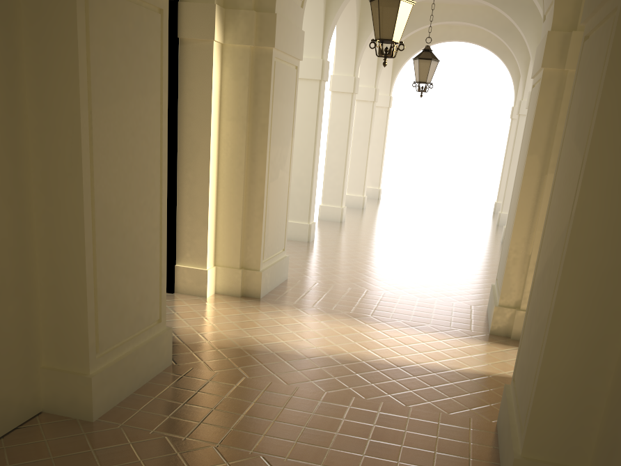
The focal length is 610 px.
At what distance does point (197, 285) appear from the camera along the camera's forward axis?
9278mm

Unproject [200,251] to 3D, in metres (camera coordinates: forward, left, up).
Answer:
(9.24, 1.65, -0.29)

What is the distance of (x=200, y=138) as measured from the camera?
8.99m

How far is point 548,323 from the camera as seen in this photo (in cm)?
423

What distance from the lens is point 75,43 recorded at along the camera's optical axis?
4.74 metres

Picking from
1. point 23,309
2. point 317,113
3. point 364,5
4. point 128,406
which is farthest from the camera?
point 364,5

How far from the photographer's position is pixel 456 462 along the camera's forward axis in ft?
16.3

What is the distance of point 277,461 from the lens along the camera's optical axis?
4756 millimetres

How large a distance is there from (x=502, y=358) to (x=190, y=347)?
3964 millimetres

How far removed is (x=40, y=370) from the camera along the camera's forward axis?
5.22 m

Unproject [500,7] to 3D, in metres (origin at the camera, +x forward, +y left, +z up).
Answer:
(16.58, -4.84, 5.66)

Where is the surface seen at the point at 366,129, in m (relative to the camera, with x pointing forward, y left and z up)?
(21.61, -1.92, 3.45)

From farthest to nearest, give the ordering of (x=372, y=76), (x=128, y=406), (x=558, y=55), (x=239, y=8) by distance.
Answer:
(x=372, y=76) → (x=239, y=8) → (x=558, y=55) → (x=128, y=406)

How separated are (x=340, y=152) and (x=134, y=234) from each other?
1280cm

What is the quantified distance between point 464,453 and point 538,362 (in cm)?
130

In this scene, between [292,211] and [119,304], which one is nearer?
[119,304]

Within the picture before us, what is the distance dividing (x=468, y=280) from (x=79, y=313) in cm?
864

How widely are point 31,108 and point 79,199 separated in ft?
2.43

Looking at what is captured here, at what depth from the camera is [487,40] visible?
23.9 metres

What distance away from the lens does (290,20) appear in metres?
9.60

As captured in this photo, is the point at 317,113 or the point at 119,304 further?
the point at 317,113

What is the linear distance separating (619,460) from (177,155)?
23.5 ft

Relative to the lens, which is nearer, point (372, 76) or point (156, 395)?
point (156, 395)
